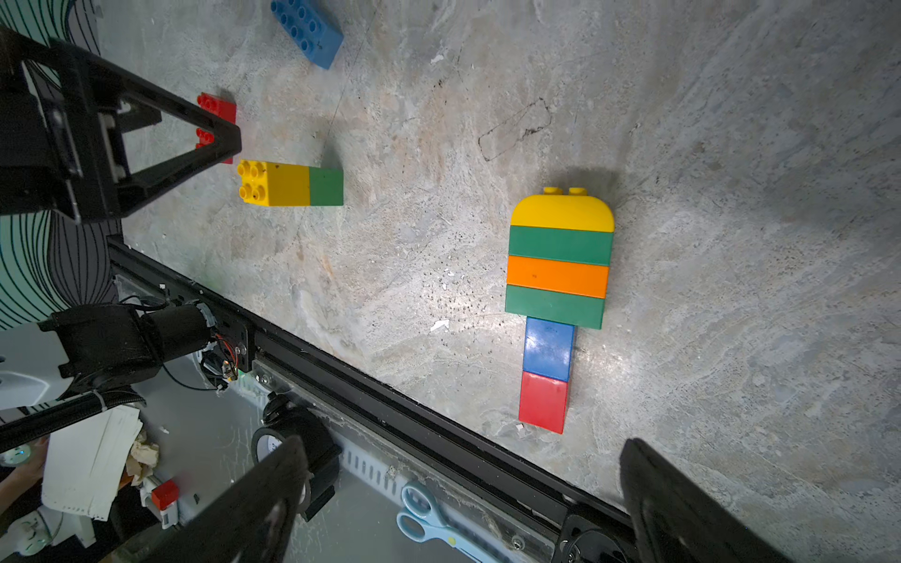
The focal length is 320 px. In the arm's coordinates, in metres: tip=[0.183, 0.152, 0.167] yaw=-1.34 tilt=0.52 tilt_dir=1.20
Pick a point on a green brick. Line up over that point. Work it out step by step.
Green brick: pixel (561, 308)
Going straight down, the gripper lands at: (546, 325)
Gap right in the picture ≈ 0.009 m
Gap up in the picture ≈ 0.013 m
Picture right, in the arm's axes = (cos(yaw), sin(yaw)) = (cos(-1.34), sin(-1.34)) = (0.229, -0.973)
Picture up, in the arm's axes = (-sin(yaw), cos(yaw)) = (0.973, 0.229)
Move = gap right × picture right + gap up × picture up = 0.009 × (0.229, -0.973) + 0.013 × (0.973, 0.229) = (0.015, -0.006) m
New position = tip + move = (0.183, 0.152) + (0.015, -0.006) = (0.198, 0.146) m
Length of the move = √(0.015² + (-0.006)²) = 0.016 m
Lined up already (within 0.02 m)? 0.016 < 0.02, so yes
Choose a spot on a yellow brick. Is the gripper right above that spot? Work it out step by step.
Yellow brick: pixel (273, 182)
Going straight down, the gripper lands at: (546, 325)
Gap right in the picture ≈ -0.209 m
Gap up in the picture ≈ 0.090 m
Picture right, in the arm's axes = (cos(yaw), sin(yaw)) = (cos(-1.34), sin(-1.34)) = (0.229, -0.973)
Picture up, in the arm's axes = (-sin(yaw), cos(yaw)) = (0.973, 0.229)
Move = gap right × picture right + gap up × picture up = -0.209 × (0.229, -0.973) + 0.090 × (0.973, 0.229) = (0.040, 0.224) m
New position = tip + move = (0.183, 0.152) + (0.040, 0.224) = (0.223, 0.376) m
Length of the move = √(0.040² + 0.224²) = 0.228 m
Lined up (within 0.02 m)? 0.228 ≥ 0.02, so no
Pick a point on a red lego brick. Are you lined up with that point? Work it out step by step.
Red lego brick: pixel (542, 395)
Going straight down, the gripper lands at: (546, 325)
Gap right in the picture ≈ 0.000 m
Gap up in the picture ≈ -0.048 m
Picture right, in the arm's axes = (cos(yaw), sin(yaw)) = (cos(-1.34), sin(-1.34)) = (0.229, -0.973)
Picture up, in the arm's axes = (-sin(yaw), cos(yaw)) = (0.973, 0.229)
Move = gap right × picture right + gap up × picture up = 0.000 × (0.229, -0.973) + (-0.048) × (0.973, 0.229) = (-0.047, -0.011) m
New position = tip + move = (0.183, 0.152) + (-0.047, -0.011) = (0.136, 0.141) m
Length of the move = √((-0.047)² + (-0.011)²) = 0.048 m
Lined up (within 0.02 m)? 0.048 ≥ 0.02, so no
